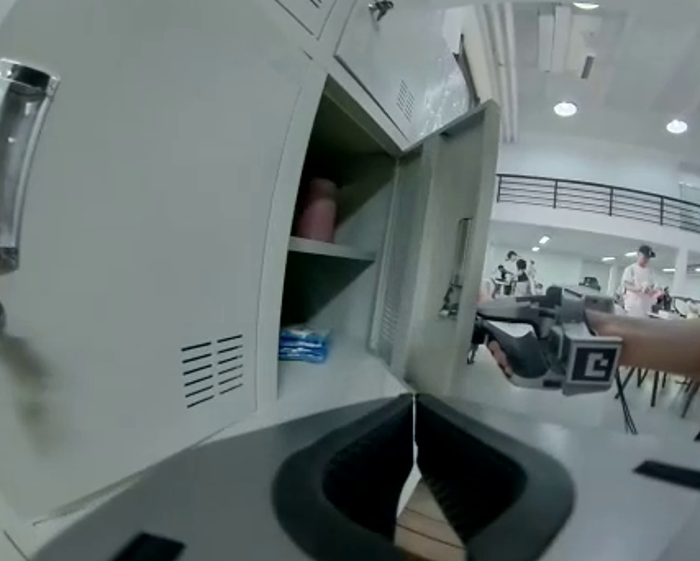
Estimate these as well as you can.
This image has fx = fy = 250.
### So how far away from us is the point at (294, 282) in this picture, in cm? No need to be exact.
69

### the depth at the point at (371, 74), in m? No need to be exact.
0.32

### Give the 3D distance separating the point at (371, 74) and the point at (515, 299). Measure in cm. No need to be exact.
40

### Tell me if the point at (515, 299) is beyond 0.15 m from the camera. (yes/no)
Yes

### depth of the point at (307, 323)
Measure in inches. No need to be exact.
26

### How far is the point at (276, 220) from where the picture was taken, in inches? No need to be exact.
10

